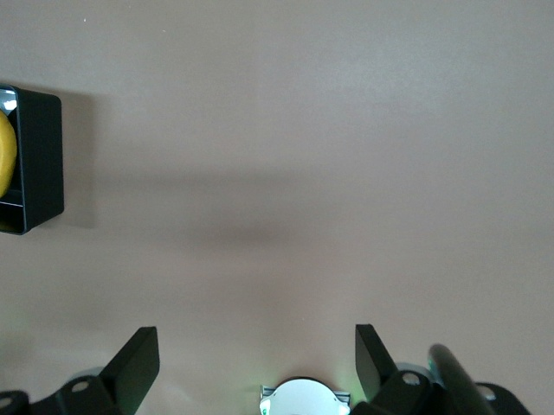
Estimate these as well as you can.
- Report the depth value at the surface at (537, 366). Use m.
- approximately 0.627 meters
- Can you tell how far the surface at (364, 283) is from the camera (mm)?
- approximately 622 millimeters
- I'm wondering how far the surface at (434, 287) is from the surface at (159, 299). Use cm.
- approximately 53.5 centimeters
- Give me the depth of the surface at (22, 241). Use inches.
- approximately 26.8 inches
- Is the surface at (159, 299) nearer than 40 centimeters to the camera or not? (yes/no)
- no
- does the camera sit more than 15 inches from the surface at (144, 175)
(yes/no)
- yes
